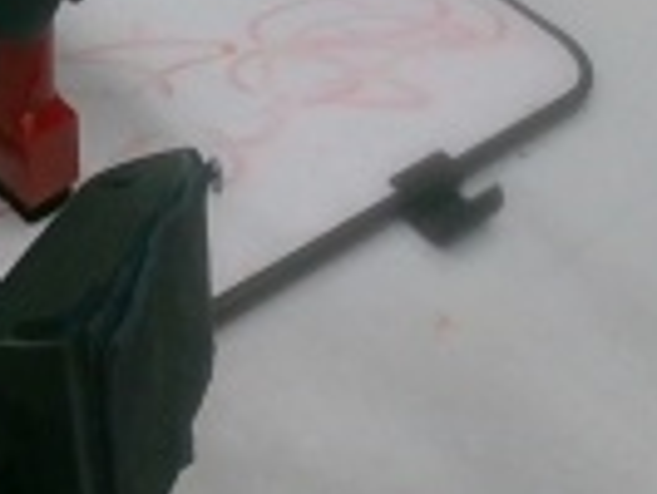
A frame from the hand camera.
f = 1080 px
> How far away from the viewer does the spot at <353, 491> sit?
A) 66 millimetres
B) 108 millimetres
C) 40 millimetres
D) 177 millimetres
D
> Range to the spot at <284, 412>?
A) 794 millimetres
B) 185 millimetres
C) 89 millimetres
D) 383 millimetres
B
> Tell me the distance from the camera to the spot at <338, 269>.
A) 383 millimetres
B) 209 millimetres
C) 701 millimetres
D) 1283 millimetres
B
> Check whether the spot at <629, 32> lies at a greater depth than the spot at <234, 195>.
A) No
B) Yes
B
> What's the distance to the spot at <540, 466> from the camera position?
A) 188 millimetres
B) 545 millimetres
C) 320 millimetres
A
